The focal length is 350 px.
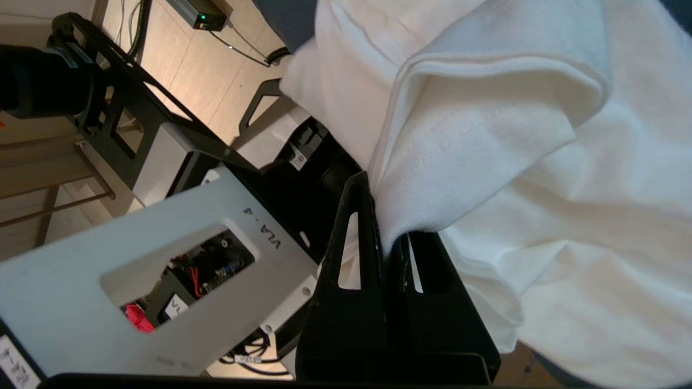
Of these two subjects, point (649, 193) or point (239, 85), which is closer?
point (649, 193)

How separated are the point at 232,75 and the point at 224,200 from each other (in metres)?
0.93

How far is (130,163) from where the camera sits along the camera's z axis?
51.2cm

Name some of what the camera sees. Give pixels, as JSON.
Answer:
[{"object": "garment", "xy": [486, 135]}]

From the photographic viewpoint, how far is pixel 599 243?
0.20 meters

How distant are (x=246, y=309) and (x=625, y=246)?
0.991 ft

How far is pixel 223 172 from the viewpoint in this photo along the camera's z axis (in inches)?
17.69

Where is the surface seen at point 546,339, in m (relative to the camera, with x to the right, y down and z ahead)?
(0.134, 0.097, 0.231)

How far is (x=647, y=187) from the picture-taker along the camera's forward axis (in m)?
0.18

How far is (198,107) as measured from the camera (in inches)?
53.70

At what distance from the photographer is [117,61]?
0.48 meters

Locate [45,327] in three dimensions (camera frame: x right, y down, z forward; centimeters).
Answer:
(-20.2, 8.9, 23.2)

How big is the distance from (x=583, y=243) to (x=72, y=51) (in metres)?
0.64

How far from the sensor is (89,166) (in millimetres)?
1967

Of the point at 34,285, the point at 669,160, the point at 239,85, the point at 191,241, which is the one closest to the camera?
the point at 669,160

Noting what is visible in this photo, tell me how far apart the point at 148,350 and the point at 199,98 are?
1260mm

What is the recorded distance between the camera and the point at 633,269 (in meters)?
0.20

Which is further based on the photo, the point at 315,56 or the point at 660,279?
the point at 315,56
